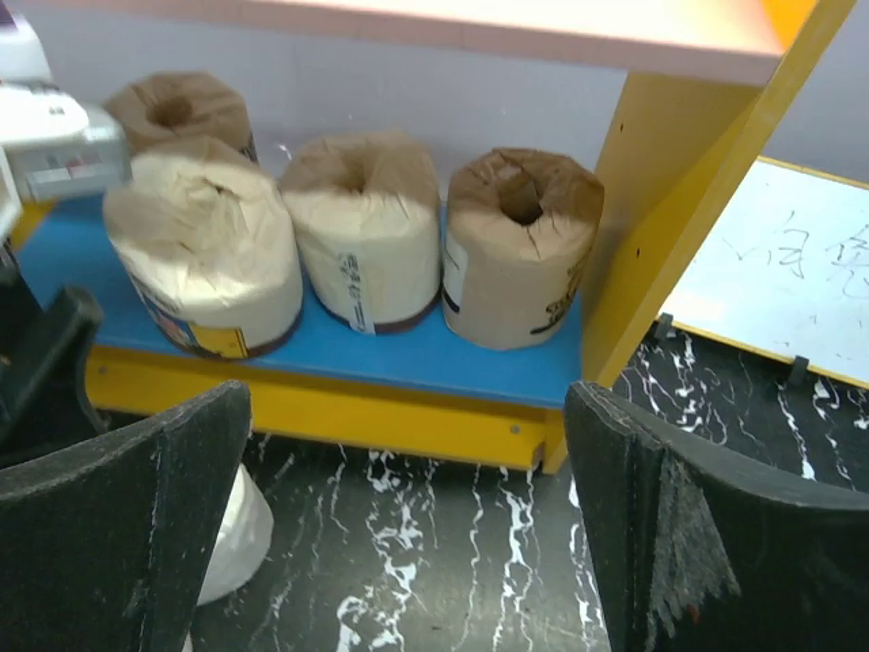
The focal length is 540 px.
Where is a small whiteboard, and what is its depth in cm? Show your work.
Location: (774, 284)
Edge pixels: (762, 354), (819, 176)
Size in pixels = √((819 − 762)² + (354 − 176)²) = 187 px
Actual size ≈ 20.4 cm
Depth = focal length × actual size ÷ size in pixels = 540 × 20.4 ÷ 187 = 58.9 cm
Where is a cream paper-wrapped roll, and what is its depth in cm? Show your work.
Location: (200, 227)
Edge pixels: (158, 147), (266, 351)
Size in pixels = √((266 − 158)² + (351 − 147)²) = 231 px
Actual size ≈ 14.9 cm
Depth = focal length × actual size ÷ size in pixels = 540 × 14.9 ÷ 231 = 34.8 cm
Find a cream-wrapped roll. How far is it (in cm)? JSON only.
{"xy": [360, 196], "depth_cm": 35.3}
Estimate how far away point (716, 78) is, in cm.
19.5
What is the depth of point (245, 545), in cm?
40.9
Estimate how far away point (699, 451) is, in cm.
9.2
